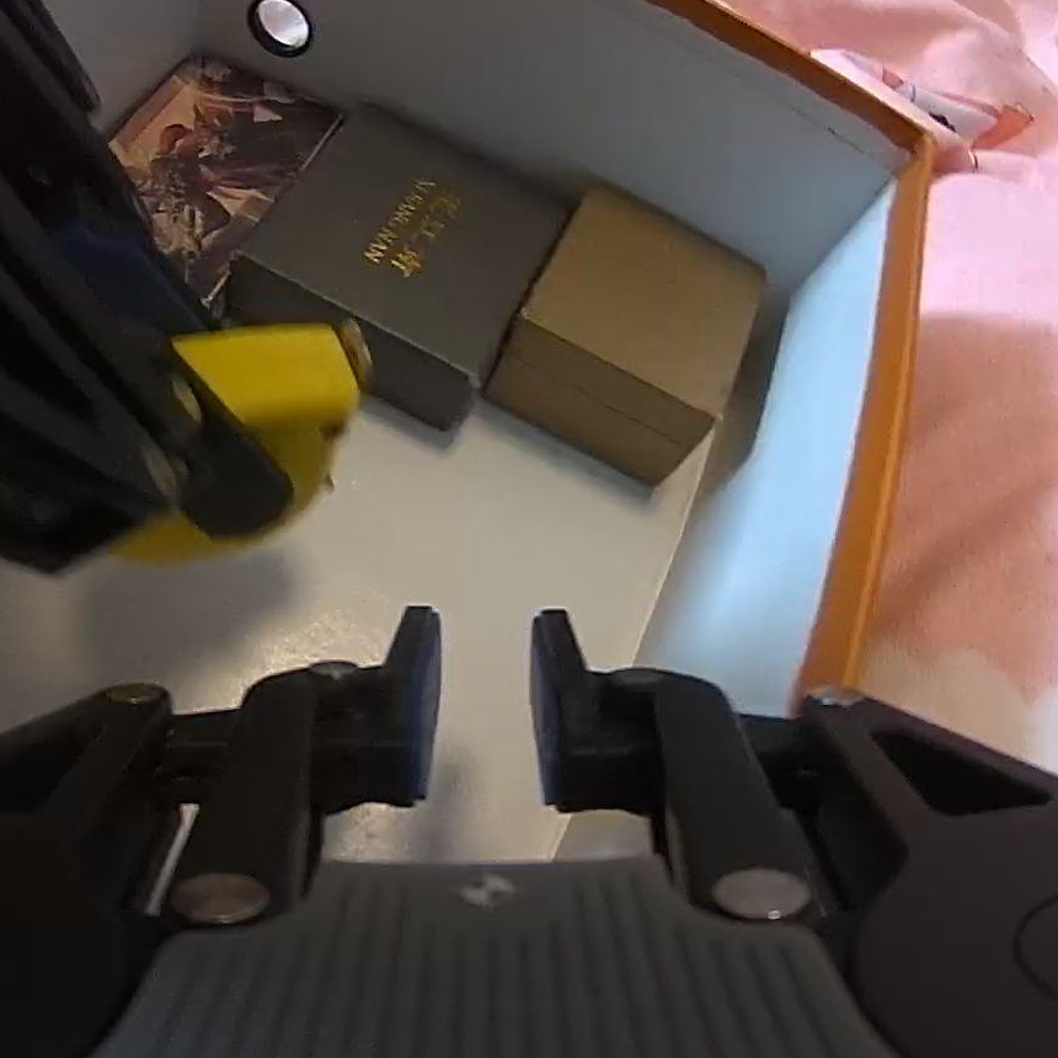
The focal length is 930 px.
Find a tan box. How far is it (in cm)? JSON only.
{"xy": [628, 341], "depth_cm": 24.0}
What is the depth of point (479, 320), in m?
0.245
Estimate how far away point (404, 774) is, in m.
0.091
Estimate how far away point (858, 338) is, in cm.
19.4
